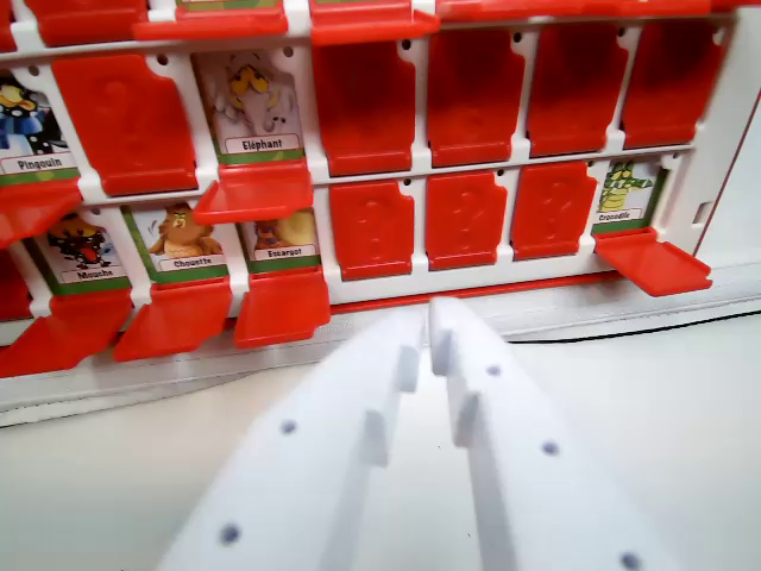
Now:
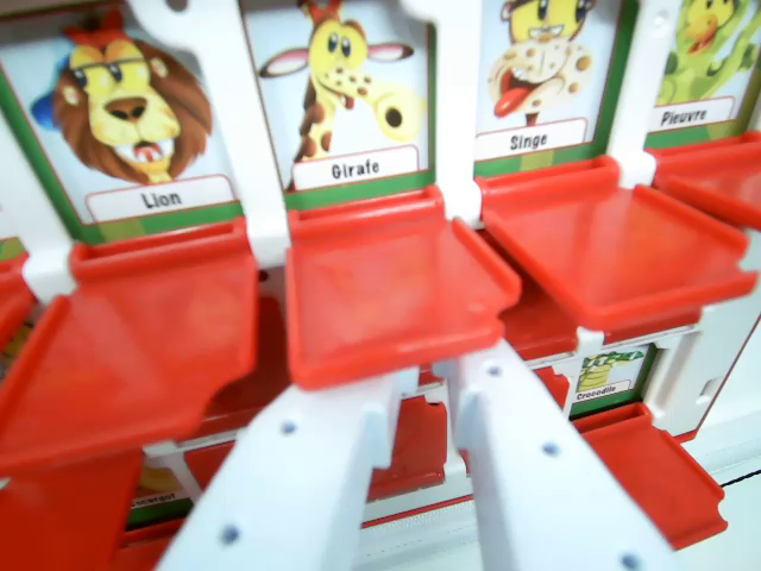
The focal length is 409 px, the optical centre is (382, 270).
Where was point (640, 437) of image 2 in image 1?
[646, 245]
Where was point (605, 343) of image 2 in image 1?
[625, 146]
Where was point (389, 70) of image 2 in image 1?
out of view
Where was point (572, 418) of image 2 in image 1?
[593, 233]
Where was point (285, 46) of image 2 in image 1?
out of view
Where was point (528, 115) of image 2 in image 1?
out of view
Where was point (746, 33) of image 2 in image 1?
out of view
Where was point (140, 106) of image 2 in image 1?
out of view
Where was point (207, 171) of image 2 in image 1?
out of view
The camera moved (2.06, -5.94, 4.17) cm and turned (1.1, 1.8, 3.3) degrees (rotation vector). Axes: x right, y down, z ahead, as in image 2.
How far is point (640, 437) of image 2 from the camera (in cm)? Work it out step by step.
Same point in image 1: (646, 245)
Lens distortion: small
With the camera's turn undone = (646, 245) rotated by (-1.1, -1.8, -3.3) degrees = (626, 239)
Shift in y = 239 - 437 = -198 px
Pixels from centre = 239 - 270 = -31 px
Depth = (focal length * move down - pixels from centre * move ahead) / shift = (409 * (-5.94) - (-31) * 4.17) / (-198) = (-2429.46 - (-129.27)) / (-198) = -2300.19 / (-198) = 11.6 cm
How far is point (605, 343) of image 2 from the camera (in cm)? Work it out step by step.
Same point in image 1: (625, 146)
Lens distortion: small
With the camera's turn undone = (625, 146) rotated by (-1.1, -1.8, -3.3) degrees = (600, 144)
Shift in y = 144 - 343 = -199 px
Pixels from centre = 144 - 270 = -126 px
Depth = (focal length * move down - pixels from centre * move ahead) / shift = (409 * (-5.94) - (-126) * 4.17) / (-199) = (-2429.46 - (-525.42)) / (-199) = -1904.04 / (-199) = 9.6 cm
